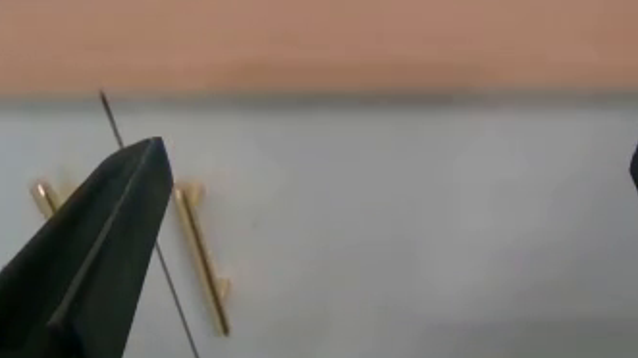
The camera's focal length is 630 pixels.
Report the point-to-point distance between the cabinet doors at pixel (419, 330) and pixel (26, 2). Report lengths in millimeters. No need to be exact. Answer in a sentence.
I'd say 336 mm.
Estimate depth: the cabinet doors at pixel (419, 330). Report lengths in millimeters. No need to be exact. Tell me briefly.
About 463 mm.
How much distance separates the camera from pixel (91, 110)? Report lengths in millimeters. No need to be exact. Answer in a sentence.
I'd estimate 313 mm.
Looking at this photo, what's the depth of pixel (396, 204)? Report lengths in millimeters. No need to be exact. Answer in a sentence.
Its depth is about 363 mm.
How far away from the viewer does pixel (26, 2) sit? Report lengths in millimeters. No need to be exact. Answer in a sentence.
It's about 363 mm away.
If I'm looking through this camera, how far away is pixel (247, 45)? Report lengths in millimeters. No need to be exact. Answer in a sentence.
The depth is 312 mm.
